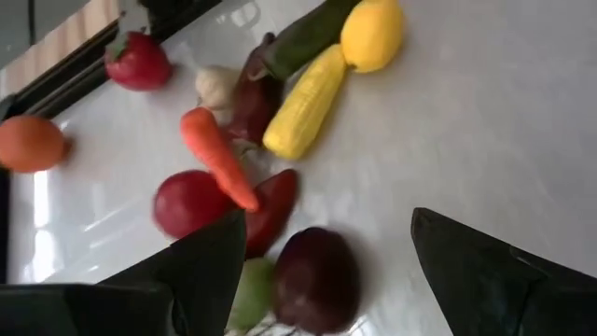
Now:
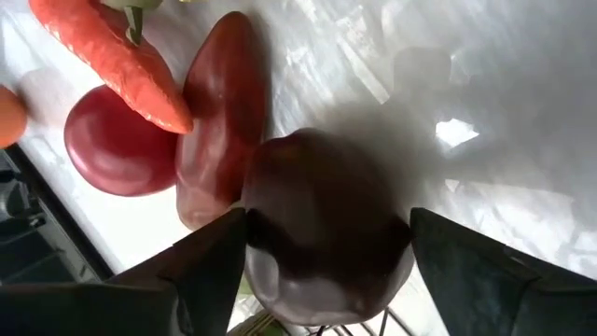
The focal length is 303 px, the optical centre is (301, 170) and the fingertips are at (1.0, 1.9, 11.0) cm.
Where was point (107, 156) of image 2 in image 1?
[183, 209]
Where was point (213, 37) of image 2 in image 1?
[278, 176]
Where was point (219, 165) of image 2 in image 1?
[252, 238]
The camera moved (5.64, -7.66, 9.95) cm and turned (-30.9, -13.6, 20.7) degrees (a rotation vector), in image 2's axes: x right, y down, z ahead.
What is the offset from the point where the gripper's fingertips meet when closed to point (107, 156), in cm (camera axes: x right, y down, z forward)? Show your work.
Same point in image 1: (183, 209)
Lens distortion: small
Without the rotation = (183, 209) rotated by (30.9, 13.6, -20.7) degrees = (248, 71)
Shift in x = 248 - 107 = 141 px
Pixels from centre = 248 - 301 = -53 px
Depth = (focal length · move right - pixels from centre · move ahead) / shift = (303 · 5.64 - (-53) · 9.95) / 141 = (1708.92 - (-527.35)) / 141 = 2236.27 / 141 = 15.9 cm
Right of the camera = (x - centre x) · depth / focal length = (107 - 301) · 15.9 / 303 = -10.2 cm
Down from the camera = (y - centre y) · depth / focal length = (156 - 170) · 15.9 / 303 = -0.7 cm
Offset = (right, down, depth) - fingertips = (-10.2, -0.7, 15.9) - (1.0, 1.9, 11.0) = (-11.2, -2.6, 4.9) cm
Would closing now pinch that exact spot? no
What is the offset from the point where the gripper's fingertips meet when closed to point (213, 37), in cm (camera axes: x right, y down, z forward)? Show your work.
Same point in image 1: (278, 176)
Lens distortion: small
Without the rotation = (278, 176) rotated by (30.9, 13.6, -20.7) degrees = (323, -6)
Shift in x = 323 - 213 = 110 px
Pixels from centre = 323 - 301 = 22 px
Depth = (focal length · move right - pixels from centre · move ahead) / shift = (303 · 5.64 - 22 · 9.95) / 110 = (1708.92 - 218.9) / 110 = 1490.02 / 110 = 13.5 cm
Right of the camera = (x - centre x) · depth / focal length = (213 - 301) · 13.5 / 303 = -3.9 cm
Down from the camera = (y - centre y) · depth / focal length = (37 - 170) · 13.5 / 303 = -5.9 cm
Offset = (right, down, depth) - fingertips = (-3.9, -5.9, 13.5) - (1.0, 1.9, 11.0) = (-4.9, -7.8, 2.5) cm
Would closing now pinch that exact spot? no
